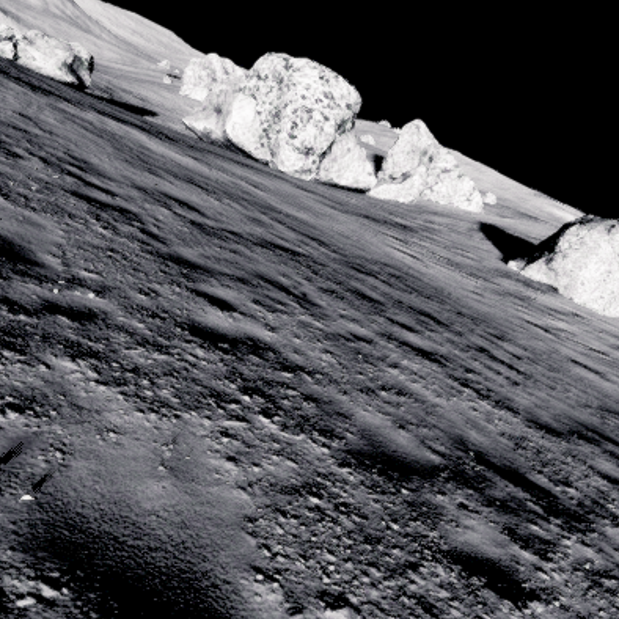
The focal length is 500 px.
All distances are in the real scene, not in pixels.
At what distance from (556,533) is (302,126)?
29.5 metres

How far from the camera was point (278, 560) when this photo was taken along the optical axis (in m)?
2.99

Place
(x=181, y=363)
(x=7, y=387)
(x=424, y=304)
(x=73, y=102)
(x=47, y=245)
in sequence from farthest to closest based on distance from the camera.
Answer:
(x=73, y=102) > (x=424, y=304) > (x=47, y=245) > (x=181, y=363) > (x=7, y=387)

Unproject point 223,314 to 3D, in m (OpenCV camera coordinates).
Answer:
(-0.98, 0.03, 6.04)

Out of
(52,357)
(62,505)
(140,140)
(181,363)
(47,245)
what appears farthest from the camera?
(140,140)

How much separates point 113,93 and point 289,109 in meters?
31.1

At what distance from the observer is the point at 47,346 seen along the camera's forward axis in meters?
3.94

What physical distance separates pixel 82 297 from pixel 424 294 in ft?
32.5

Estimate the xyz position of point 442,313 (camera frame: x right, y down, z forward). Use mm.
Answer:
(3252, 47, 12042)

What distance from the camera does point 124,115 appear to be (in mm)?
24595

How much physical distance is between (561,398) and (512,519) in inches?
230

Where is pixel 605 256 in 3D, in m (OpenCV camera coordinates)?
(14.20, -2.57, 22.85)

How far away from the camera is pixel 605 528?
522 cm

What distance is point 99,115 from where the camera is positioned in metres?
18.9

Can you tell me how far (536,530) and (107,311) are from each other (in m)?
4.37

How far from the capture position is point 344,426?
4.80m

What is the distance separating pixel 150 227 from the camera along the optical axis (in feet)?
26.5

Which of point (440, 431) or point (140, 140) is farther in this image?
point (140, 140)

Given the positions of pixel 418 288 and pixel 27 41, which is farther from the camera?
pixel 27 41

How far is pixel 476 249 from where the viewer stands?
28618mm

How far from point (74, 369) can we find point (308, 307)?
4340 mm

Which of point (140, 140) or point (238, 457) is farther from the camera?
point (140, 140)

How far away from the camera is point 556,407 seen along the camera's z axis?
8.77 m
